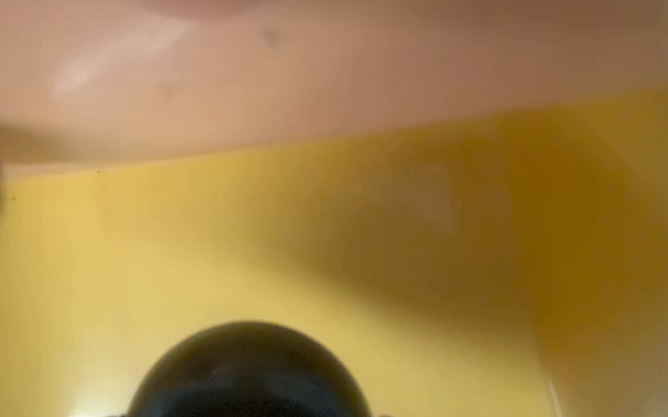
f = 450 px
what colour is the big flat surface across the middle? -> yellow
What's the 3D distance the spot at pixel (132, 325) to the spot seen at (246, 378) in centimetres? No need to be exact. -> 10
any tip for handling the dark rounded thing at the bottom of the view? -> grip gently, it may be slippery
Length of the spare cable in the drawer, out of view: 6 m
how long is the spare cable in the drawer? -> The spare cable is 6 m long.
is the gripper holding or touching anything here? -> can't tell, no clear grip visible
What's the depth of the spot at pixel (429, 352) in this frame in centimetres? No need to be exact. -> 16
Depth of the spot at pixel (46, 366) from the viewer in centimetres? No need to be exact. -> 15
